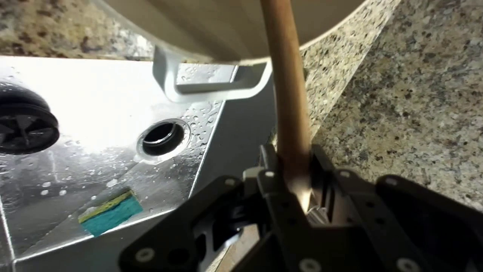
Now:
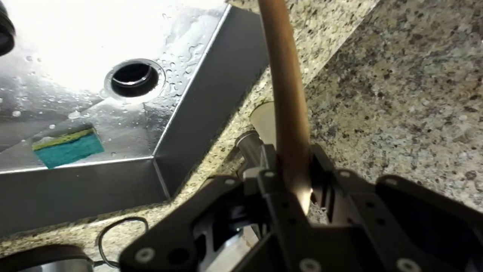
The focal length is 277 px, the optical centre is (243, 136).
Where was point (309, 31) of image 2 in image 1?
[324, 69]
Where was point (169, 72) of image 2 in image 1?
[194, 125]
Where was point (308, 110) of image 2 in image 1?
[334, 138]
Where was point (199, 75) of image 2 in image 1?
[221, 122]
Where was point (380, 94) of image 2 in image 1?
[405, 114]
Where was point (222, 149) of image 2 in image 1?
hidden
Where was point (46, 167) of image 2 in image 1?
[92, 235]
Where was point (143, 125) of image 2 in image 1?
[175, 177]
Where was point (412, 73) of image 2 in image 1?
[433, 90]
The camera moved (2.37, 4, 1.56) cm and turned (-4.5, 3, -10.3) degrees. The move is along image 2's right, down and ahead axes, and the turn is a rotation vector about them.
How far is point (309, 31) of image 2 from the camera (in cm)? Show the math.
Same point in image 1: (324, 69)
Lens distortion: small
Without the rotation = (324, 69) rotated by (4.5, -3, 10.3) degrees = (323, 61)
Disparity in y = 61 - 31 = 30 px
Pixels from centre = 61 - 136 = -75 px
Depth = (focal length * move down - pixels from centre * move ahead) / disparity = (277 * 4 - (-75) * 1.56) / 30 = (1108 - (-117)) / 30 = 1225 / 30 = 40.8 cm
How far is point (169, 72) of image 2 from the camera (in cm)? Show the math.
Same point in image 1: (194, 125)
Lens distortion: small
Without the rotation = (194, 125) rotated by (4.5, -3, 10.3) degrees = (183, 93)
Disparity in y = 93 - 72 = 21 px
Pixels from centre = 93 - 136 = -43 px
Depth = (focal length * move down - pixels from centre * move ahead) / disparity = (277 * 4 - (-43) * 1.56) / 21 = (1108 - (-67.08)) / 21 = 1175.08 / 21 = 56.0 cm
